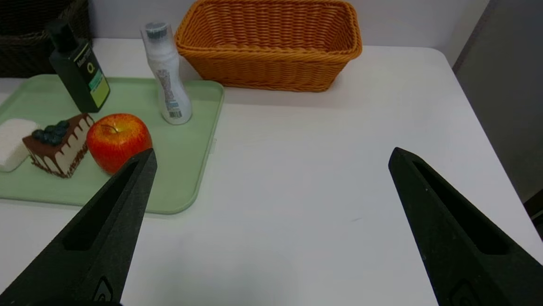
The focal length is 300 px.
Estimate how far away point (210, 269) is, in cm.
32.8
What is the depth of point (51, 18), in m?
0.63
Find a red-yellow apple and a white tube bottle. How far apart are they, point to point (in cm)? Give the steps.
Red-yellow apple: at (119, 137), depth ≈ 36.4 cm
White tube bottle: at (156, 33), depth ≈ 36.6 cm
Gap across the image ≈ 13.4 cm
Depth gap = 36.6 − 36.4 = 0.2 cm
Straight-line distance = √(gap across the image² + depth gap²) = √(13.4² + 0.2²) = 13.4 cm
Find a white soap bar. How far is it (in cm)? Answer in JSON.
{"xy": [0, 153], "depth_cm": 41.4}
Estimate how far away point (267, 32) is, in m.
0.59
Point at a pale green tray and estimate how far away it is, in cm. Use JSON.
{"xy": [40, 102], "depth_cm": 52.4}
